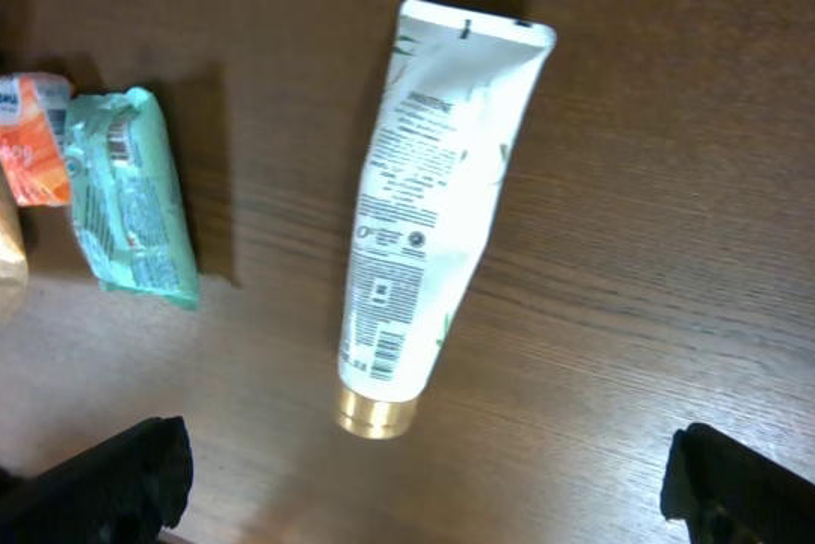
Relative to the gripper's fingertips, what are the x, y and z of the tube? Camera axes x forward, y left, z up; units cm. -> (11.1, -2.1, 12.6)
